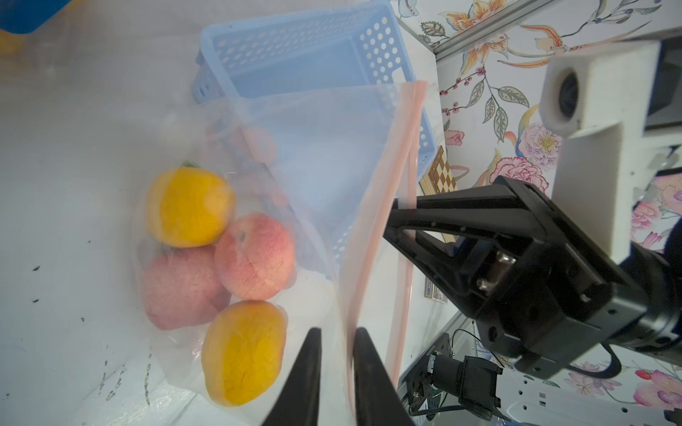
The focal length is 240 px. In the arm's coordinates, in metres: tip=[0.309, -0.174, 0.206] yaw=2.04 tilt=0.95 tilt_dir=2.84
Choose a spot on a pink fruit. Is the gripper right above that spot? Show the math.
Pink fruit: at (254, 250)
Where the gripper would land: (241, 303)
Gap right in the image ≈ 0.003 m
Gap up in the image ≈ 0.033 m
Image right, in the arm's axes = (cos(yaw), sin(yaw)) = (cos(2.04), sin(2.04)) = (-0.452, 0.892)
Image up, in the arm's axes = (-sin(yaw), cos(yaw)) = (-0.892, -0.452)
Move = gap right · image right + gap up · image up = 0.003 · (-0.452, 0.892) + 0.033 · (-0.892, -0.452) = (-0.031, -0.012) m
New position = tip + move = (0.309, -0.174) + (-0.031, -0.012) = (0.278, -0.186) m
Length of the move = √((-0.031)² + (-0.012)²) = 0.033 m
Lined up (within 0.02 m)? 0.033 ≥ 0.02, so no
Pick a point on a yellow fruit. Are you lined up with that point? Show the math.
Yellow fruit: at (190, 197)
Where the gripper would land: (241, 303)
Gap right in the image ≈ -0.032 m
Gap up in the image ≈ 0.065 m
Image right, in the arm's axes = (cos(yaw), sin(yaw)) = (cos(2.04), sin(2.04)) = (-0.452, 0.892)
Image up, in the arm's axes = (-sin(yaw), cos(yaw)) = (-0.892, -0.452)
Move = gap right · image right + gap up · image up = -0.032 · (-0.452, 0.892) + 0.065 · (-0.892, -0.452) = (-0.044, -0.058) m
New position = tip + move = (0.309, -0.174) + (-0.044, -0.058) = (0.265, -0.232) m
Length of the move = √((-0.044)² + (-0.058)²) = 0.073 m
Lined up (within 0.02 m)? 0.073 ≥ 0.02, so no
